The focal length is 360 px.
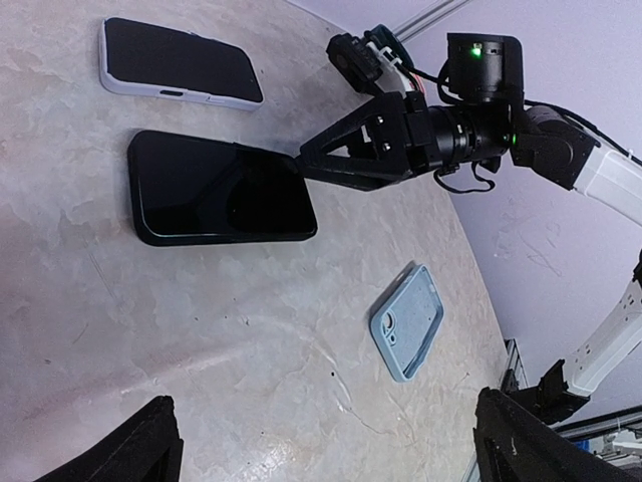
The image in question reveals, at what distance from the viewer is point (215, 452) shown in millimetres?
169

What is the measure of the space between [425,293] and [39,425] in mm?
404

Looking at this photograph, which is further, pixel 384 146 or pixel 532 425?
pixel 384 146

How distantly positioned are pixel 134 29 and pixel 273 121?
0.506ft

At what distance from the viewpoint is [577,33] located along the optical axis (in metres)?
0.496

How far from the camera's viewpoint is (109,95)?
0.195 m

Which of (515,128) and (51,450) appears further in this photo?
(515,128)

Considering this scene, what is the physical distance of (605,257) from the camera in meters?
0.552

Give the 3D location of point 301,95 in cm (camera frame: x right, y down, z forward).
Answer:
(-2.3, -16.4, 37.7)

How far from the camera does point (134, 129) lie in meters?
0.204

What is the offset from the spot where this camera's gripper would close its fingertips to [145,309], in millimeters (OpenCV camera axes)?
(-97, -14, 80)

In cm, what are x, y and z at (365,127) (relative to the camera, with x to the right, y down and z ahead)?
(3.5, -9.3, 27.6)

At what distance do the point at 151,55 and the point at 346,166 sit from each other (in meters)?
0.175

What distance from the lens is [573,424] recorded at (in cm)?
61.9

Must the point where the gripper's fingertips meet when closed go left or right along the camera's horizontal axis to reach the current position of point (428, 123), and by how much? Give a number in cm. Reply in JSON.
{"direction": "right", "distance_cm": 8.0}

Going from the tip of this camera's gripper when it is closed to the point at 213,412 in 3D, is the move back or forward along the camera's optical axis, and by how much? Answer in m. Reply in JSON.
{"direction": "forward", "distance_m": 0.085}

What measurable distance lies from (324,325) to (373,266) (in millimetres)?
107

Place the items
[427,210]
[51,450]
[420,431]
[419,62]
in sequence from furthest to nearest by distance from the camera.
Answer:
[419,62] > [427,210] > [420,431] > [51,450]

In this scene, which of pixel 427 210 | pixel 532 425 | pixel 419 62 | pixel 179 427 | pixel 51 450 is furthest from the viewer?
pixel 419 62

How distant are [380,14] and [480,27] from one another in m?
0.223

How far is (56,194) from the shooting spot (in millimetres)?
153

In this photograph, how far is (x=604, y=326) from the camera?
399mm

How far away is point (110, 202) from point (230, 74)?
162 millimetres

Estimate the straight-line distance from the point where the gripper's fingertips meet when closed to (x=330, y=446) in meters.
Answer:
0.169

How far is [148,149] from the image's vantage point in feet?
0.645

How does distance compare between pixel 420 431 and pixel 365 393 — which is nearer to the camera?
pixel 365 393

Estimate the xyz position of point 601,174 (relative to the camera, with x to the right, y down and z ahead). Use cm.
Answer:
(24.4, -5.9, 23.9)
